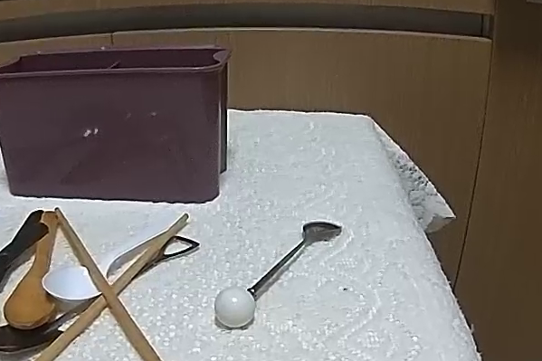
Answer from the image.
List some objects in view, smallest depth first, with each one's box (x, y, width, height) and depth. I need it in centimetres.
- metal spoon with white ball: [214, 221, 128, 108]; 29.1 cm
- wooden spoon: [3, 212, 56, 117]; 30.1 cm
- white spoon: [42, 239, 109, 65]; 32.2 cm

